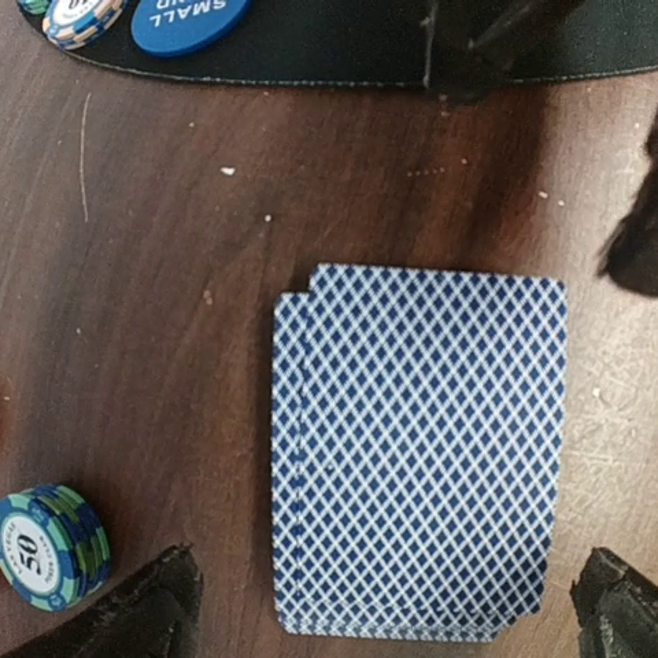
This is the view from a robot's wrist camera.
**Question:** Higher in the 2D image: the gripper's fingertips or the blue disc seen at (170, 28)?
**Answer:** the blue disc seen at (170, 28)

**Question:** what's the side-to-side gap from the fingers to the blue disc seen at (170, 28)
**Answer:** left 7.8 cm

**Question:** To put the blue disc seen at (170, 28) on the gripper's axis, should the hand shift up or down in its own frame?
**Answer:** up

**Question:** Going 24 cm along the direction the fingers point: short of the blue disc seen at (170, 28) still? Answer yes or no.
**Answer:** no

